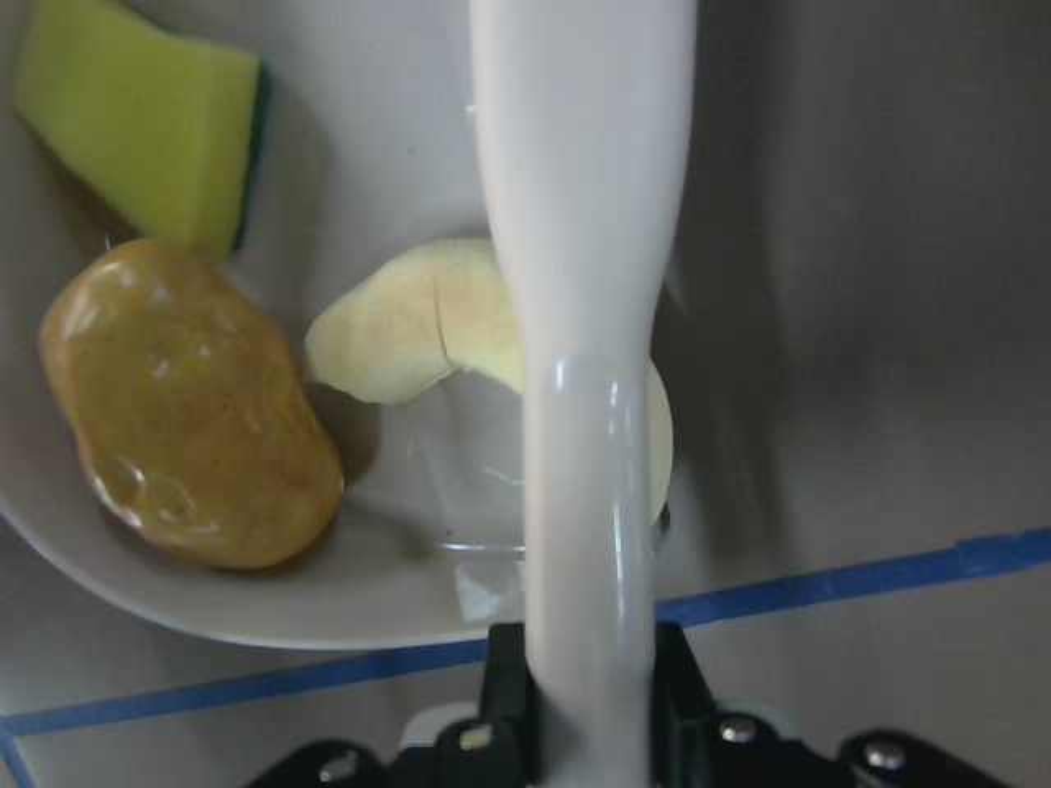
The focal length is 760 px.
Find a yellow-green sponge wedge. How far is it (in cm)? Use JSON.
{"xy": [143, 107], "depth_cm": 20.4}
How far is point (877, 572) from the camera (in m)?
0.214
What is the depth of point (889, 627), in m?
0.217
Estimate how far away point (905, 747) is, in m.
0.105
